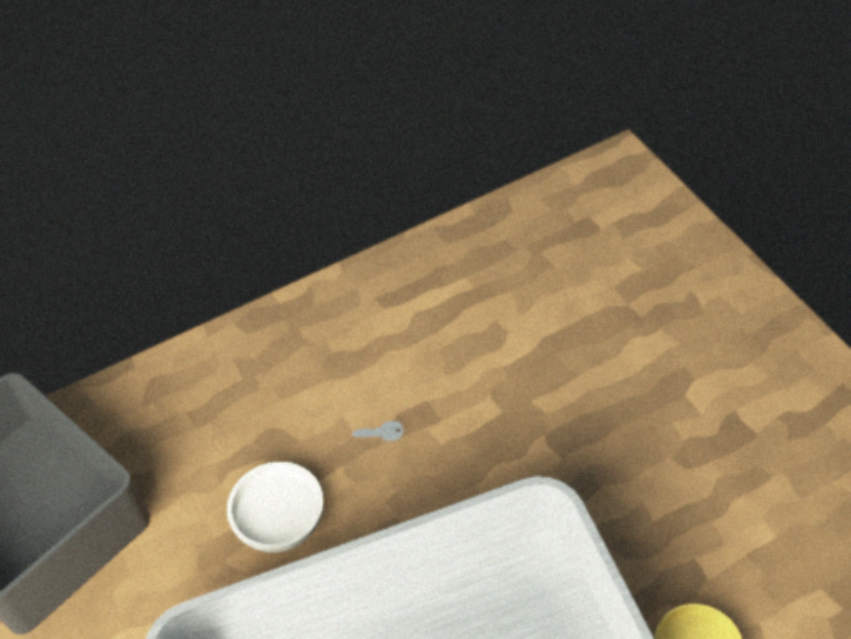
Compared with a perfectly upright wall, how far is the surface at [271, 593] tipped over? 0°
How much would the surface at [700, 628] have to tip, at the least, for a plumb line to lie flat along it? 90°
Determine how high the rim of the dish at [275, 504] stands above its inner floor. 1.1 cm
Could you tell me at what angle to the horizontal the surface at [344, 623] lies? 0°
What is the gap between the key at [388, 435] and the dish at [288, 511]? 5.2 cm
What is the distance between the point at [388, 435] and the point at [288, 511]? 10.0 cm
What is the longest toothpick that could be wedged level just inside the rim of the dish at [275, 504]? 6.7 cm
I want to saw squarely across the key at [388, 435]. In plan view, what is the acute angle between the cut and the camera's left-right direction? 88°
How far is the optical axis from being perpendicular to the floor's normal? 53°
